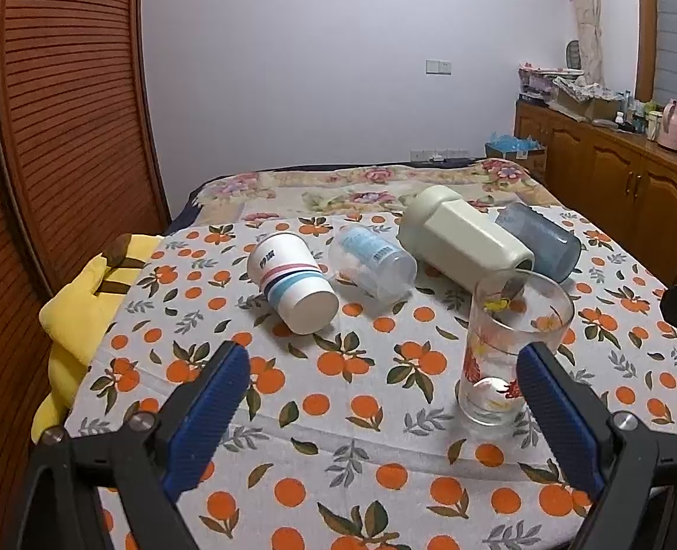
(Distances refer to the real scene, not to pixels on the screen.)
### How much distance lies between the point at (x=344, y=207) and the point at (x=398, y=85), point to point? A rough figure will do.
Roughly 1.3 m.

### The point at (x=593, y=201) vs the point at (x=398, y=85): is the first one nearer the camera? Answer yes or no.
Yes.

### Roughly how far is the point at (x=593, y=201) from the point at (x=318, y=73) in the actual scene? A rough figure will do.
It's about 1.7 m.

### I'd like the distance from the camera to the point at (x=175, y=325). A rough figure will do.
That's 0.3 m.

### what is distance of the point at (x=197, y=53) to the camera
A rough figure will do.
Estimated at 1.8 m.

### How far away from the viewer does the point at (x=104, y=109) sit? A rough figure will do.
Approximately 0.8 m.

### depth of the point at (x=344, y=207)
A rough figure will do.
1.2 m from the camera.

